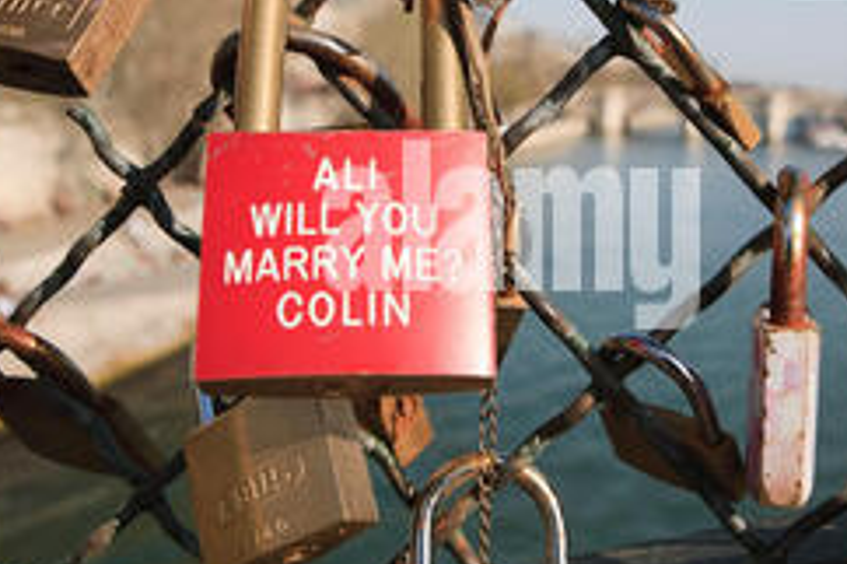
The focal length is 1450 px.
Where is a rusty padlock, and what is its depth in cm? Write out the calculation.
Location: (785, 366)
Endpoints: (778, 506), (792, 169)
Span in pixels = √((792 − 778)² + (506 − 169)²) = 337 px
Physical span ≈ 6.6 cm
Distance from the camera = focal length × physical span / span in pixels = 1450 × 6.6 / 337 = 28.4 cm
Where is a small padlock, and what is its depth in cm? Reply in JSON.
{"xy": [344, 218], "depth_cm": 26.3}
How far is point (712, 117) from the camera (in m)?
0.304
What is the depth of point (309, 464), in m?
0.291
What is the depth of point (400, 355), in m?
0.259
